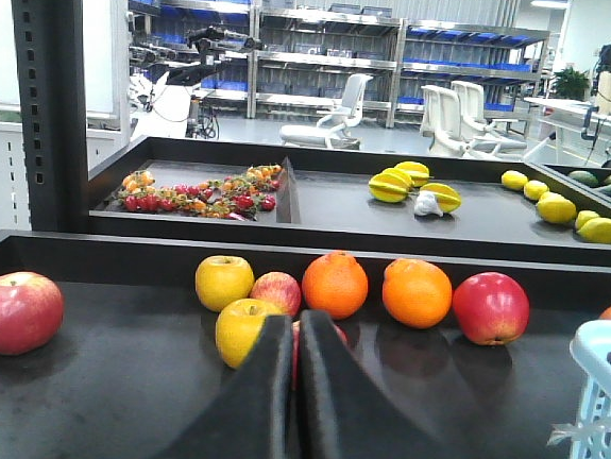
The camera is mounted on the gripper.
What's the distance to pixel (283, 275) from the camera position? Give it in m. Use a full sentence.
In camera coordinates, pixel (283, 275) has a depth of 0.705 m.
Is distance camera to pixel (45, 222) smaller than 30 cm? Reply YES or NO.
NO.
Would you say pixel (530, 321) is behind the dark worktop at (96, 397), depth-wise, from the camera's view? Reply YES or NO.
YES.
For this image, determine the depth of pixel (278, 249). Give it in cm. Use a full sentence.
Along the camera's viewing axis, pixel (278, 249) is 78.1 cm out.
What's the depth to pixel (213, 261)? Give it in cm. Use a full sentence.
The estimated depth of pixel (213, 261) from the camera is 71.7 cm.
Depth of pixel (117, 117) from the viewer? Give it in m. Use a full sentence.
Pixel (117, 117) is at a depth of 1.359 m.
